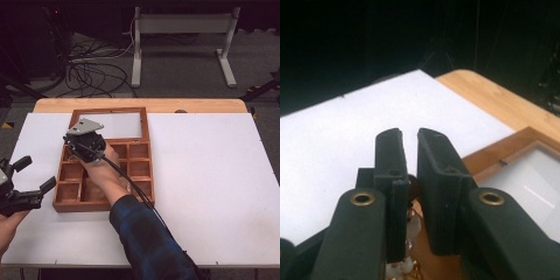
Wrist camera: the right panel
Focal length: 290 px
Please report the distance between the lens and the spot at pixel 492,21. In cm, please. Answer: Around 124.7cm.
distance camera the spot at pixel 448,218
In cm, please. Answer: About 7.9cm from the camera.
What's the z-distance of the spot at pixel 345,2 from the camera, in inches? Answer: About 41.3in from the camera.
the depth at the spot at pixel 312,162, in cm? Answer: Looks like 25.4cm.
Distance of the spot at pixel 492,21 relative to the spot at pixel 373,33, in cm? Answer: It's about 50.2cm.
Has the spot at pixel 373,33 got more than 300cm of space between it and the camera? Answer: no
